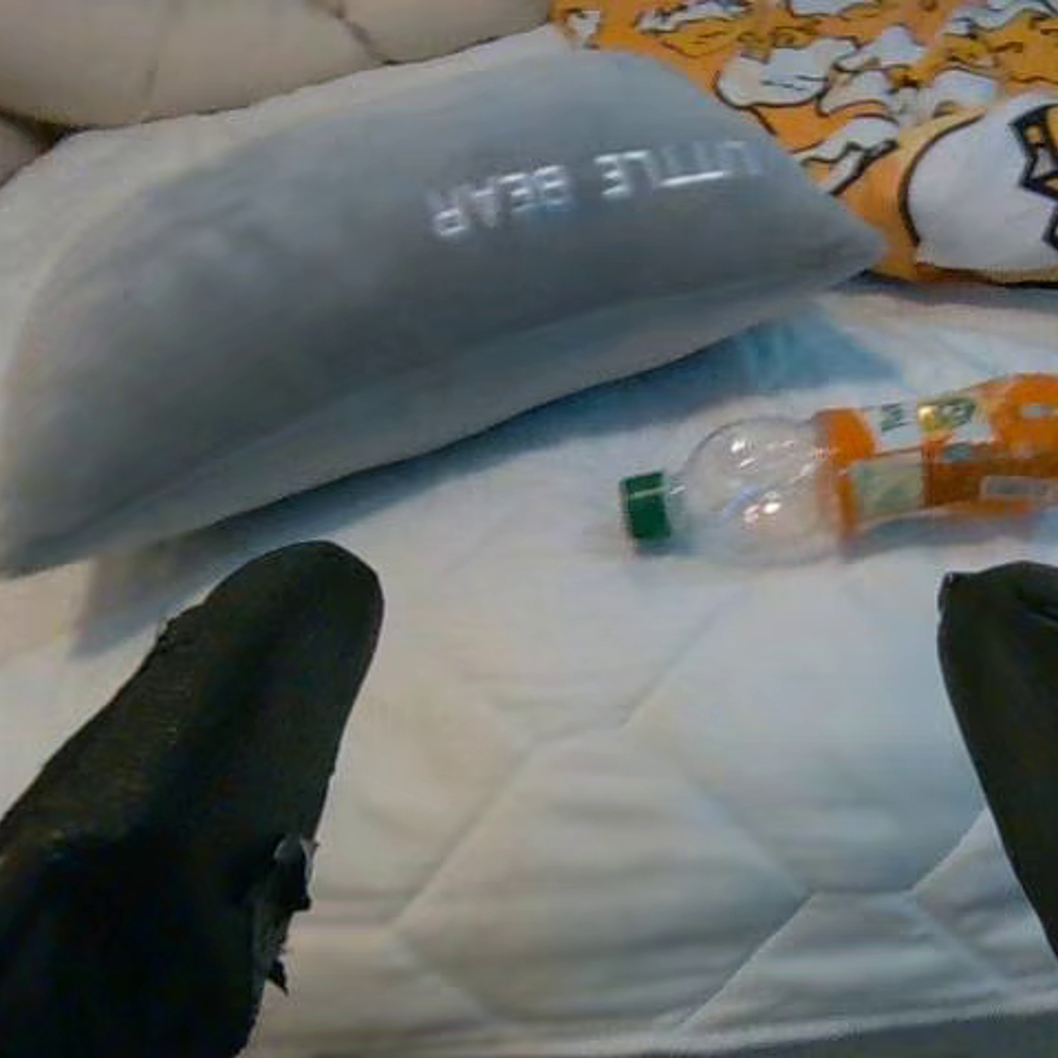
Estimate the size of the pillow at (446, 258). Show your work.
Physical size ≈ 36.0 cm
Opposite edges: (7, 403), (779, 149)
Apparent size = sqrt((779 - 7)^2 + (403 - 149)^2) = 813 px
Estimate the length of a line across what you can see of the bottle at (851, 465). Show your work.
Physical size ≈ 5.0 cm
Opposite edges: (842, 408), (862, 530)
Apparent size = sqrt((862 - 842)^2 + (530 - 408)^2) = 124 px
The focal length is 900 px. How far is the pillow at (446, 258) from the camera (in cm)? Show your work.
Depth = focal length * physical size / apparent size = 900 * 36.0 / 813 = 39.9 cm
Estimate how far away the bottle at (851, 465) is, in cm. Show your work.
Depth = focal length * physical size / apparent size = 900 * 5.0 / 124 = 36.3 cm
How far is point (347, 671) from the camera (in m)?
0.096
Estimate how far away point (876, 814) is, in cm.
33.2
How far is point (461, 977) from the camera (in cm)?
33.9
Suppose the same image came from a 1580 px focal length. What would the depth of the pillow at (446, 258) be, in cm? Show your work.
Depth = focal length * physical size / apparent size = 1580 * 36.0 / 813 = 70.0 cm
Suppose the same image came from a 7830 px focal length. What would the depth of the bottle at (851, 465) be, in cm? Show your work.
Depth = focal length * physical size / apparent size = 7830 * 5.0 / 124 = 315.7 cm
